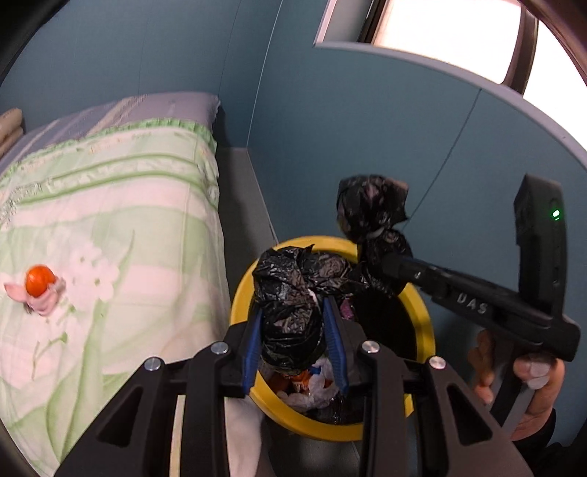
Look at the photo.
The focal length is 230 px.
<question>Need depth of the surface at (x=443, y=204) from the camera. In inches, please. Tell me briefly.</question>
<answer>Relative to the camera, the surface at (x=443, y=204) sits at a depth of 11.8 inches.</answer>
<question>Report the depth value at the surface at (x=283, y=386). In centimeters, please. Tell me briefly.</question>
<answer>The z-distance from the camera to the surface at (x=283, y=386) is 37.4 centimeters.</answer>
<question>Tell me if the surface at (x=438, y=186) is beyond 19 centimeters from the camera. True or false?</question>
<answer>true</answer>
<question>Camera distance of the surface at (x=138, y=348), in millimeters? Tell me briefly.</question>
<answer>The surface at (x=138, y=348) lies at roughly 181 millimeters from the camera.</answer>
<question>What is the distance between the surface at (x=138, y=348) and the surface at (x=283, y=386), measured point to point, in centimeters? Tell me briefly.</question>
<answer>The estimated distance from the surface at (x=283, y=386) to the surface at (x=138, y=348) is 28.8 centimeters.</answer>
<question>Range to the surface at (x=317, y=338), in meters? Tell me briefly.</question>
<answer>From the lens, the surface at (x=317, y=338) is about 0.112 meters away.</answer>
